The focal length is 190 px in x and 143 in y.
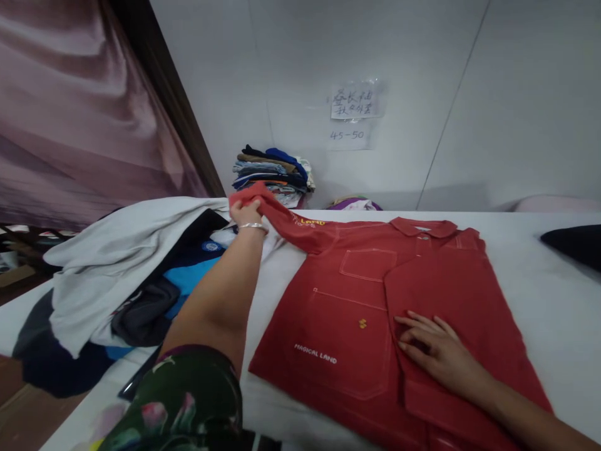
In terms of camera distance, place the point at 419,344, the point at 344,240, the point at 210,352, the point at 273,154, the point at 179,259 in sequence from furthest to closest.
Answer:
the point at 273,154
the point at 344,240
the point at 179,259
the point at 419,344
the point at 210,352

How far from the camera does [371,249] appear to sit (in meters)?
0.60

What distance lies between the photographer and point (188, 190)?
1784 millimetres

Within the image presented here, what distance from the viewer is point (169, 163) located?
156.9 cm

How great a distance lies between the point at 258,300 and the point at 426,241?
1.809 ft

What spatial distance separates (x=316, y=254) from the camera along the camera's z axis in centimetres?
60.2

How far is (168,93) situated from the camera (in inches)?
58.46

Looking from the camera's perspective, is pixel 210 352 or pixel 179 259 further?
pixel 179 259

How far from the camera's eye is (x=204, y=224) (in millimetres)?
591

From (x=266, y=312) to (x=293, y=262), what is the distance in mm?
199

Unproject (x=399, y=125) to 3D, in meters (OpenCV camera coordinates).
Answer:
(0.576, -0.772, 1.143)

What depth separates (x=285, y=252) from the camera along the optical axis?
0.64 m

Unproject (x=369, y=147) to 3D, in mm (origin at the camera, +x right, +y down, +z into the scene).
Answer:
(448, -670, 1272)

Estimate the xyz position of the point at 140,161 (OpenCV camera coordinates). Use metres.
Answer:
(-0.991, -0.521, 1.183)

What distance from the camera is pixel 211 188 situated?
2.03 meters

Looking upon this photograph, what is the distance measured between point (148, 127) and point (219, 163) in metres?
0.48

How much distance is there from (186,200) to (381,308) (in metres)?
0.66

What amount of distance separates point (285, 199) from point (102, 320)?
38.02 inches

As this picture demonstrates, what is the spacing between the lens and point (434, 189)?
140.1 cm

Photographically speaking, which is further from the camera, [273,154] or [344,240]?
[273,154]

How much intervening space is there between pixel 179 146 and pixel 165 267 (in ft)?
5.63

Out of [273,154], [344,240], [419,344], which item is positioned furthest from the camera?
[273,154]
